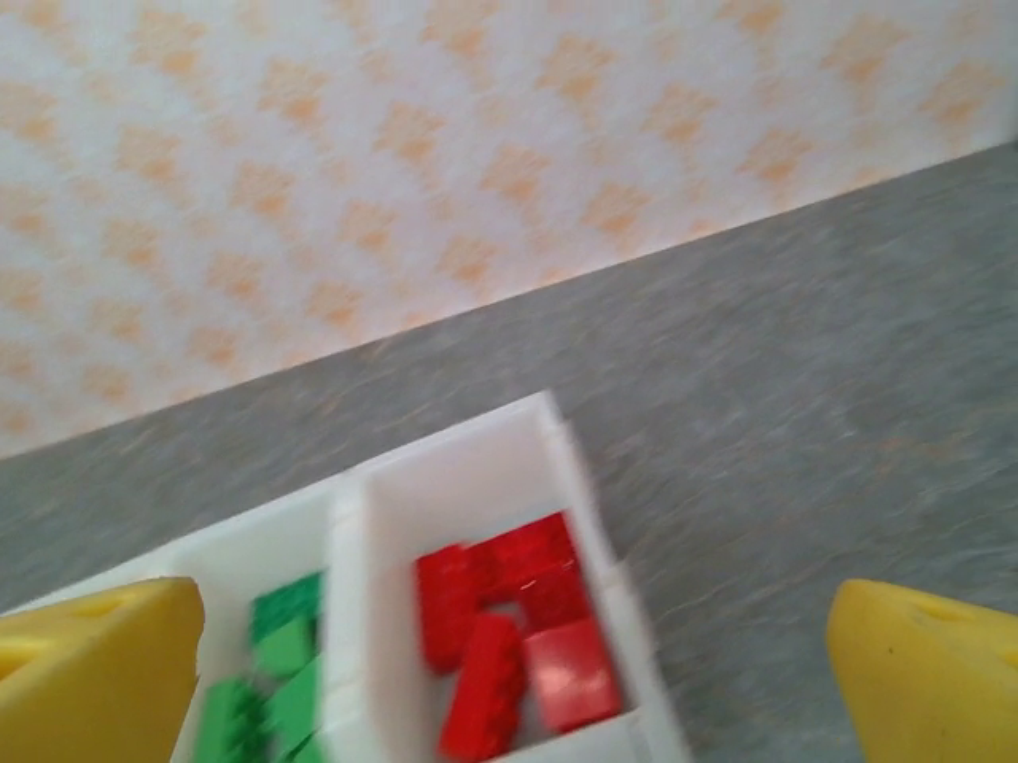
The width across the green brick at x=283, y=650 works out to 34 mm.
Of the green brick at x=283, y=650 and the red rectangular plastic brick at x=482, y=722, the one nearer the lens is the red rectangular plastic brick.
